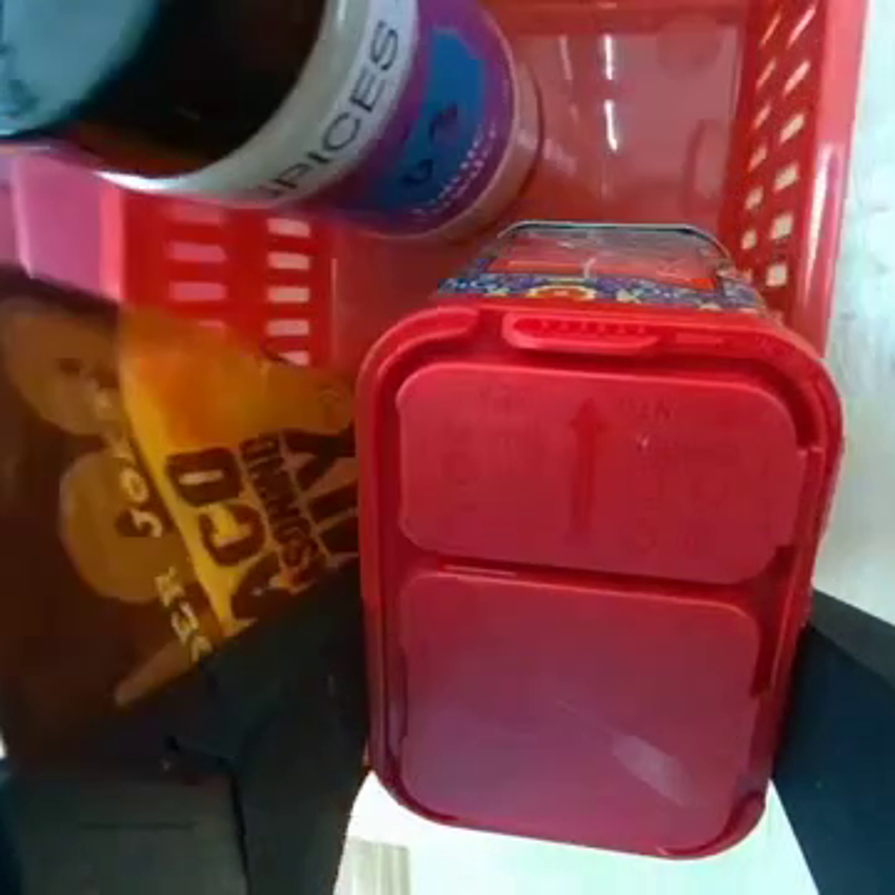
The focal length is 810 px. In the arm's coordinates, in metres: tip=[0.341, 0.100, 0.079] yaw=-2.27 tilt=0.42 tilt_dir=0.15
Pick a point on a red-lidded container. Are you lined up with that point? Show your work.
Red-lidded container: at (602, 411)
Going straight down, the gripper lands at: (559, 596)
Error right in the picture ~ 0.010 m
Error up in the picture ~ 0.025 m
Picture right, in the arm's axes = (cos(yaw), sin(yaw)) = (cos(-2.27), sin(-2.27)) = (-0.644, -0.765)
Picture up, in the arm's axes = (-sin(yaw), cos(yaw)) = (0.765, -0.644)
Move = error right * picture right + error up * picture up = 0.010 * (-0.644, -0.765) + 0.025 * (0.765, -0.644) = (0.013, -0.024) m
New position = tip + move = (0.341, 0.100) + (0.013, -0.024) = (0.354, 0.076) m
Length of the move = sqrt(0.013**2 + (-0.024)**2) = 0.027 m
Lined up (within 0.02 m)? 0.027 >= 0.02, so no
